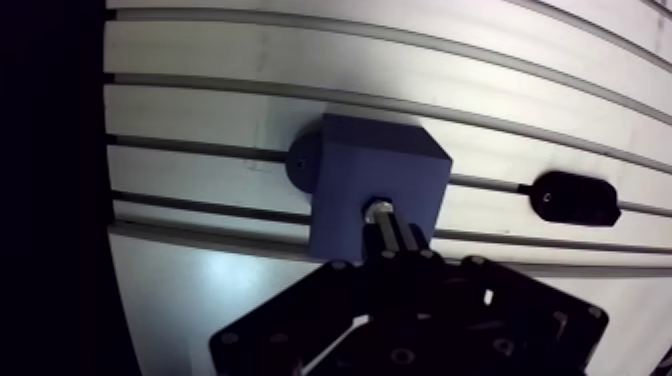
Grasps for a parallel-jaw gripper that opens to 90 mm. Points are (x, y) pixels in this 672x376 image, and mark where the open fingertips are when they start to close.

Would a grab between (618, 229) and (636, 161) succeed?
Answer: No

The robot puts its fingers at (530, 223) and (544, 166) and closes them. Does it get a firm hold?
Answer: No

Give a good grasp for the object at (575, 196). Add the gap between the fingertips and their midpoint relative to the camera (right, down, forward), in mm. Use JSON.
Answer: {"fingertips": [[570, 227], [584, 168]], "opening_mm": 58, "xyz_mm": [229, 6, 288]}

